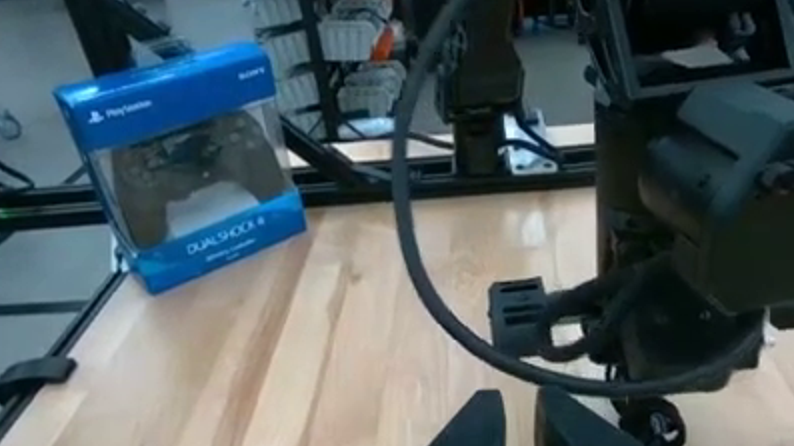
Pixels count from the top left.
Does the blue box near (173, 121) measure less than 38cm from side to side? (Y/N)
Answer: Y
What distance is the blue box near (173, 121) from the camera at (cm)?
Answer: 54.2cm
